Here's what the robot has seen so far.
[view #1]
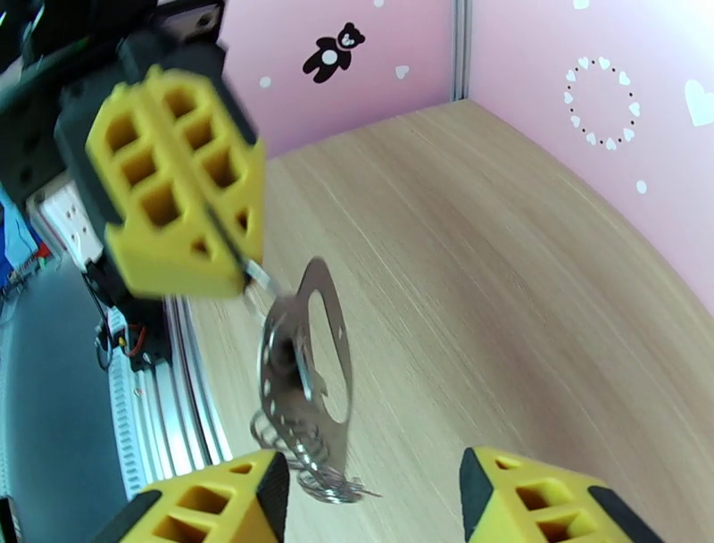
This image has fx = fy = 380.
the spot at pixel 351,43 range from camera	26.1 in.
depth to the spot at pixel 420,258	20.1 in.
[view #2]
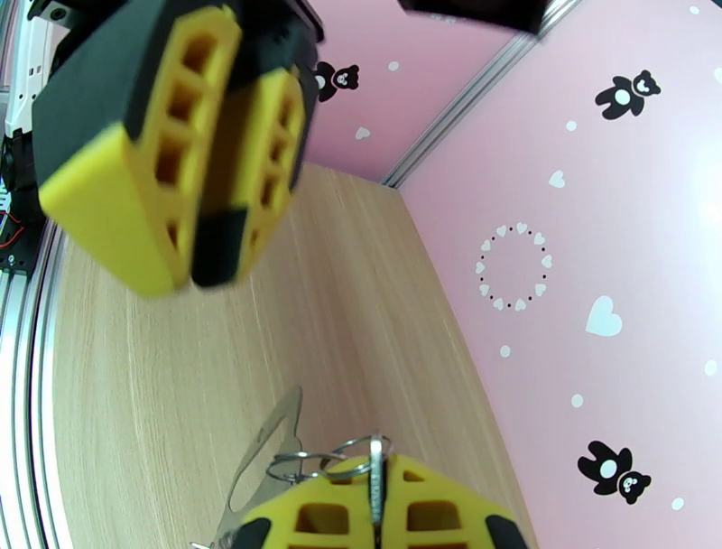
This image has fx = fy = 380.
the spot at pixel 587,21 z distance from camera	22.1 in.
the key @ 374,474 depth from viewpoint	3.0 in.
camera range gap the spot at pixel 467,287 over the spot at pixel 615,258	9.3 in.
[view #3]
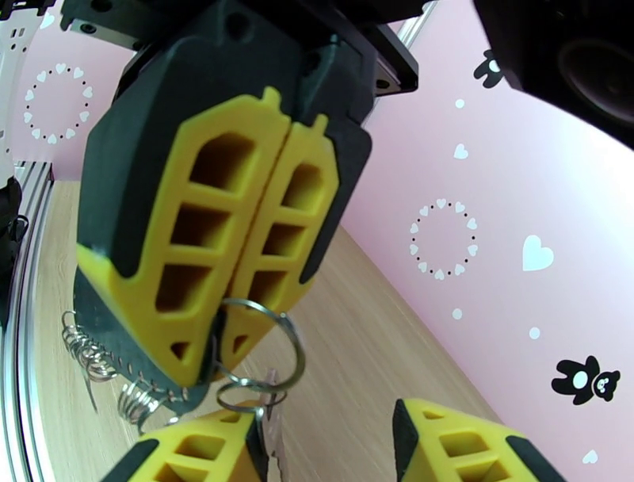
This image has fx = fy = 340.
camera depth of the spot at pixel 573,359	17.7 in.
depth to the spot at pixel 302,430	14.2 in.
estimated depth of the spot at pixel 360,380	18.6 in.
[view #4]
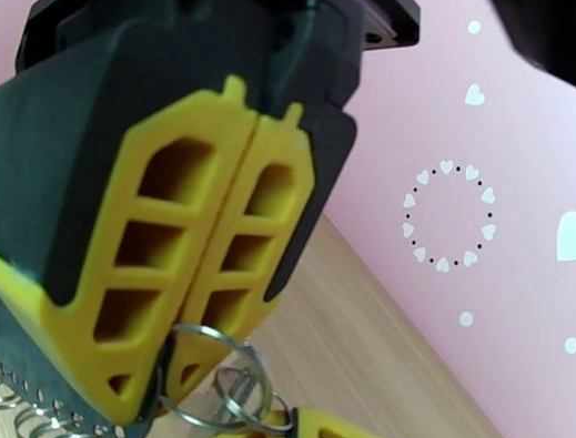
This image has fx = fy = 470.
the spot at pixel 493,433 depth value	22.6 in.
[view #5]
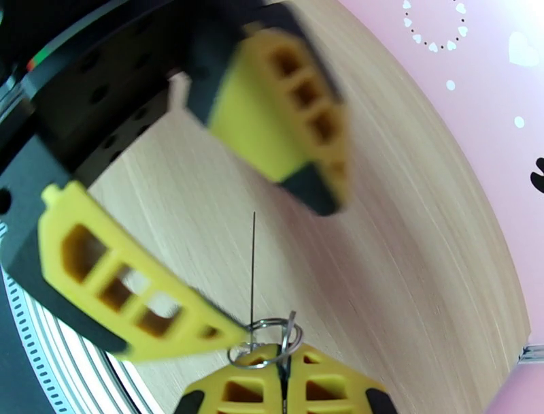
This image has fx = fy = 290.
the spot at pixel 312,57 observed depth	2.9 in.
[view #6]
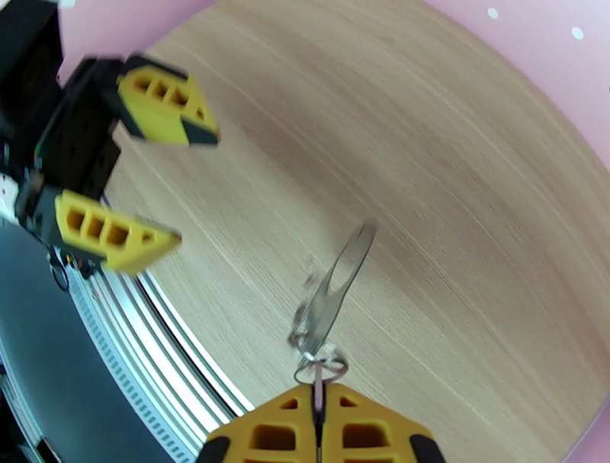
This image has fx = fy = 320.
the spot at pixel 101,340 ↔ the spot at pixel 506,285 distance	23.0 in.
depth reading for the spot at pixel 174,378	14.4 in.
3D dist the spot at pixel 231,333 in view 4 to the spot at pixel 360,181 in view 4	29.8 in.
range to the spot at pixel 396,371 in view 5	13.3 in.
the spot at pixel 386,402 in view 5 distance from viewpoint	2.2 in.
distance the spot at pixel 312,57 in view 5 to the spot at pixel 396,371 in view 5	16.2 in.
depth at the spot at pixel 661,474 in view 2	15.9 in.
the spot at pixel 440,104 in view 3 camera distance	27.1 in.
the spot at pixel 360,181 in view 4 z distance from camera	32.6 in.
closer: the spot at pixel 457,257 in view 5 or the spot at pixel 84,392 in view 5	The spot at pixel 84,392 in view 5.
